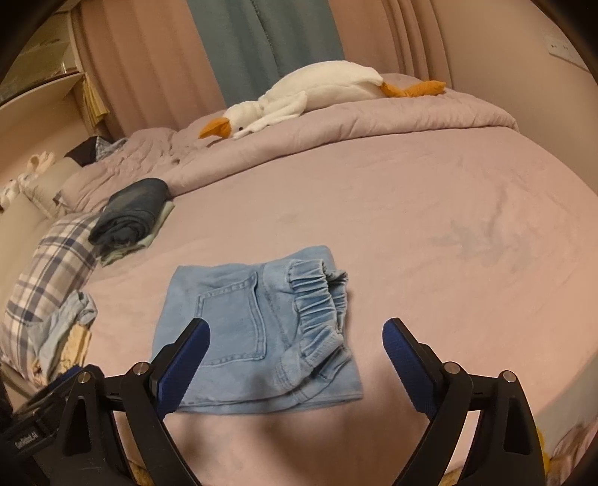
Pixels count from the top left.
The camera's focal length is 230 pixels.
Give the depth of the spot at pixel 193,411 relative to the camera. Answer in inches.
=> 7.3 in
Give the depth of the spot at pixel 293,87 relative to the camera. Answer in inches.
=> 24.8 in
Give the depth of the spot at pixel 283,175 relative to the camera. Answer in inches.
=> 19.7 in
Give the depth of the spot at pixel 113,314 relative to the camera. Answer in inches.
=> 13.4 in
